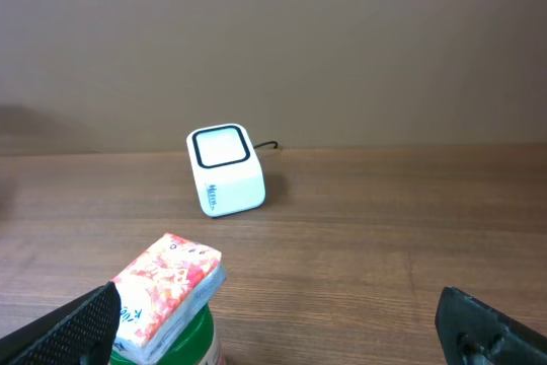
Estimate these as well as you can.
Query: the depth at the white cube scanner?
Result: About 43.2 cm
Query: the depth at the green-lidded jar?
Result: About 19.2 cm
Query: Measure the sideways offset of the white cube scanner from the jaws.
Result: 7.1 cm left
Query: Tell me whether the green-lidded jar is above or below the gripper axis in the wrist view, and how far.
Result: 9.9 cm down
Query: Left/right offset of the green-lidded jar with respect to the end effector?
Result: 4.9 cm left
